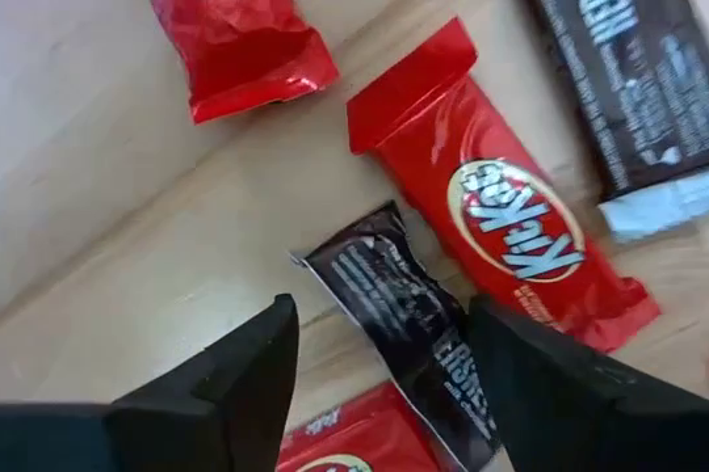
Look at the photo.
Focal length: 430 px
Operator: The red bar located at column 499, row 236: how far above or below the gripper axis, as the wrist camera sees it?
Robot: Up by 2 cm.
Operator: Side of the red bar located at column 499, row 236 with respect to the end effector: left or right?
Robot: Right.
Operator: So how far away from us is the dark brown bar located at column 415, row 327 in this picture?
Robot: 11 cm.
